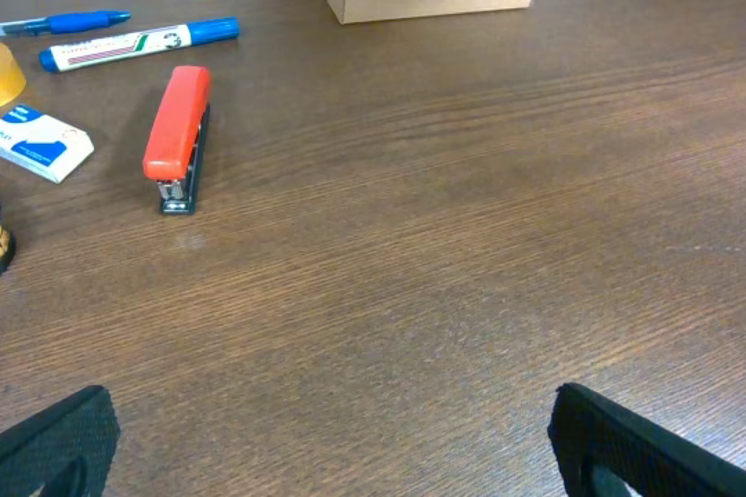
A caption banner slides in from one edge of the photo. From which edge, top or bottom, must it come to cover the blue pen at (67,22) before the red stapler at (174,152)?
top
Is the statement 'the red stapler at (174,152) is to the right of the gripper, as the camera sees it' false or true?
false
Which has less clearance from the photo's bottom edge, the blue pen at (67,22) or the red stapler at (174,152)?
the red stapler
If the camera fired its flash, would the red stapler at (174,152) catch less of that light than the blue pen at (67,22)?
no
Which side, right or left, should the arm veer to avoid clipping the blue pen at (67,22)?
right
